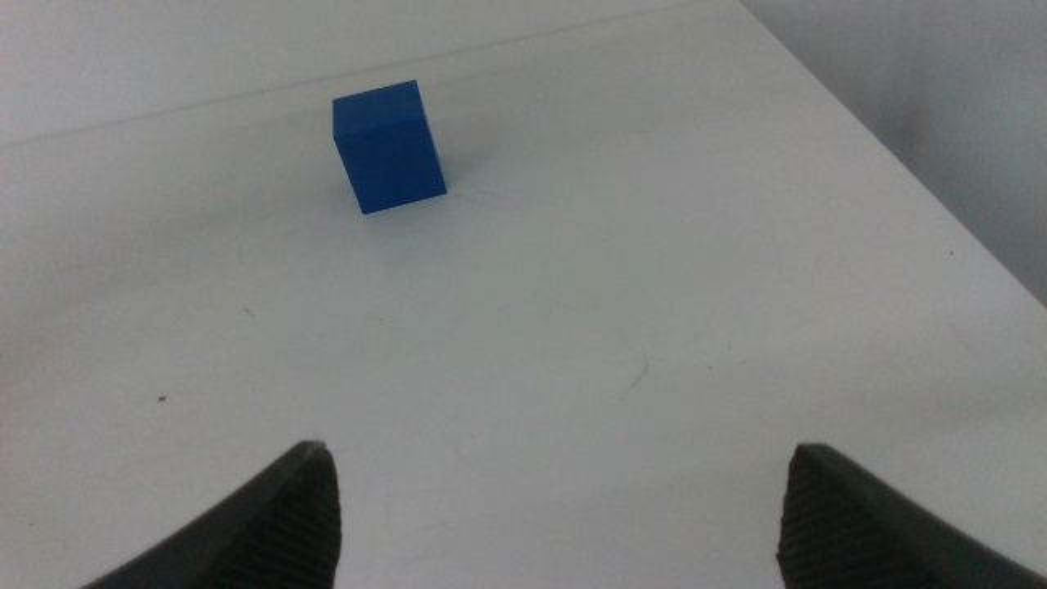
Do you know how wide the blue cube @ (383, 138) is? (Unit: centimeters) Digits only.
5.1
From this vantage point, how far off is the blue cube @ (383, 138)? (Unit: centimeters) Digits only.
40.8
